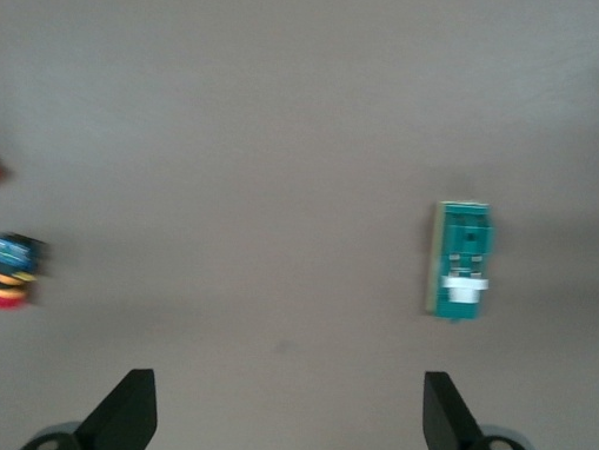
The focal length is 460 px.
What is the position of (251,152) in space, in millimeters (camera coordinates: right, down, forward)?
(-50, -76, 479)

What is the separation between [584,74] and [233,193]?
0.383 m

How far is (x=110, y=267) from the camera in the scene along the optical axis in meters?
0.506

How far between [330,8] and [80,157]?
30.2 centimetres

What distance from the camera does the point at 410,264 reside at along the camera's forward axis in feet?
1.603

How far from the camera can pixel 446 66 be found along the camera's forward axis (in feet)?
1.502

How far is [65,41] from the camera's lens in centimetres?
47.3

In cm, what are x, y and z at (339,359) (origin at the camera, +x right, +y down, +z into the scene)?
(4.5, 15.1, 50.8)

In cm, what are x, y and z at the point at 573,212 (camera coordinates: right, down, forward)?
(29.3, -1.3, 47.2)

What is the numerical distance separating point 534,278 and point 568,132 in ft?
0.519

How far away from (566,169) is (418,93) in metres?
0.176

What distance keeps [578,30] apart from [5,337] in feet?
2.290

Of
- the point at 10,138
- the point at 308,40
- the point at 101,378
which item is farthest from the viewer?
the point at 101,378

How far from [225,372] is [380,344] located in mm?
177

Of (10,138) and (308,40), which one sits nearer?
(308,40)

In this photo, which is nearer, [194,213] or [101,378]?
[194,213]

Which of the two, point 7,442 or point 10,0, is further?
point 7,442

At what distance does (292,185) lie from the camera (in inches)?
18.99

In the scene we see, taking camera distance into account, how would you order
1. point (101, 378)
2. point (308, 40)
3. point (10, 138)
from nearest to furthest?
1. point (308, 40)
2. point (10, 138)
3. point (101, 378)

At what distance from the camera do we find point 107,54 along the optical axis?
0.473 m

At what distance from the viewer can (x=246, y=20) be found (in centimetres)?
46.1

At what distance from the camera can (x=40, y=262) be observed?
0.508 meters

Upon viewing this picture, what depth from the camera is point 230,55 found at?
46.6 cm
